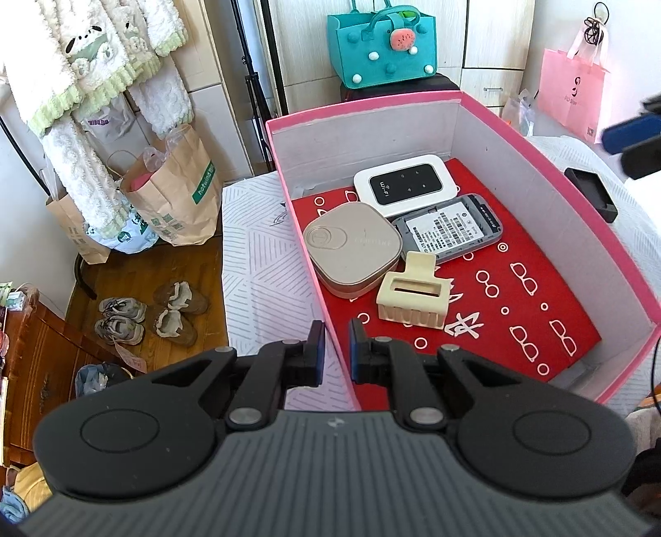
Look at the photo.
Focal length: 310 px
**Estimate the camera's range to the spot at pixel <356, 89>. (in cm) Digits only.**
80

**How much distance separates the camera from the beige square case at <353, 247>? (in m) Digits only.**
0.25

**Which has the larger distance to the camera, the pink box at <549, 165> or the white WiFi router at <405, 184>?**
white WiFi router

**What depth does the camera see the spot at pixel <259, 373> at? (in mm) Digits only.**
77

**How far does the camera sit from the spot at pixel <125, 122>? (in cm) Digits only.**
89

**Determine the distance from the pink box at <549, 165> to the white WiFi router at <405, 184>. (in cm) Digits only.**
14

